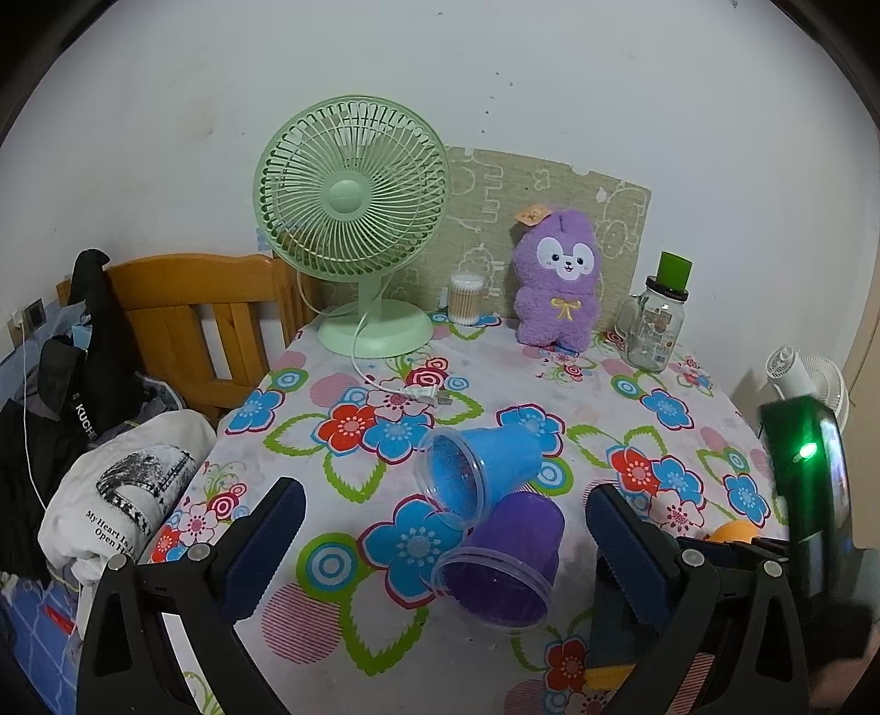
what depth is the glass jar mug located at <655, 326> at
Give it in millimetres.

It's about 433 mm away.

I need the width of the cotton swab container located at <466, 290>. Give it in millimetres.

About 54 mm, judging by the image.

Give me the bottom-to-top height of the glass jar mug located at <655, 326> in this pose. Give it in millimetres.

I'd say 128 mm.

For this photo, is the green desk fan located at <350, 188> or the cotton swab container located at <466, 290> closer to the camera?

Should be the green desk fan.

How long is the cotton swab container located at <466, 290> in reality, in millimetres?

Probably 84 mm.

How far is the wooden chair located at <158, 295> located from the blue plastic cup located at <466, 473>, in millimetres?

Best guess: 728 mm.

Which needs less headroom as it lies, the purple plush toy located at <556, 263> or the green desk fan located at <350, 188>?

It's the purple plush toy.

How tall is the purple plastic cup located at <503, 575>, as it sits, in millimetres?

I'd say 75 mm.

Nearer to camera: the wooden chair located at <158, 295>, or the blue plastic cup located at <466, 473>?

the blue plastic cup

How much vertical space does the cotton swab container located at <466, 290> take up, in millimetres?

Its top is 75 mm up.

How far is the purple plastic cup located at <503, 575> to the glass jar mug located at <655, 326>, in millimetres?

It's about 422 mm.

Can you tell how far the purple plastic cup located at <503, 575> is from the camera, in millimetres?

198 mm.

